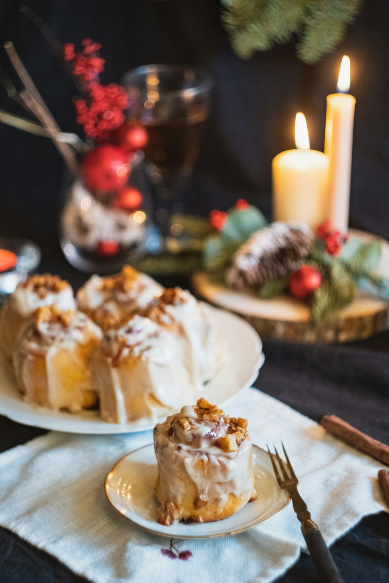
Quick check: the wine glass near (170, 128) wider than 0.04 metres?
a) No
b) Yes
b) Yes
How wide does the snow-dusted pine cone near (269, 255) measure?
a) 0.07 metres
b) 0.10 metres
c) 0.05 metres
c) 0.05 metres
In this image, is the red ornament ball near (106, 168) narrower than 0.04 metres?
a) No
b) Yes
a) No
Tell me how wide the frosted cinnamon roll on saucer near (203, 465) is.
a) 0.07 metres
b) 0.23 metres
c) 0.04 metres
d) 0.13 metres
a) 0.07 metres
Compute the norm of the vector from the white ceramic saucer near (146, 503) to the wine glass near (170, 128).
a) 1.00 metres
b) 0.48 metres
c) 0.23 metres
b) 0.48 metres
Figure out whether the snow-dusted pine cone near (269, 255) or the frosted cinnamon roll on saucer near (203, 465) is nearer the camera.
a) the frosted cinnamon roll on saucer
b) the snow-dusted pine cone
a) the frosted cinnamon roll on saucer
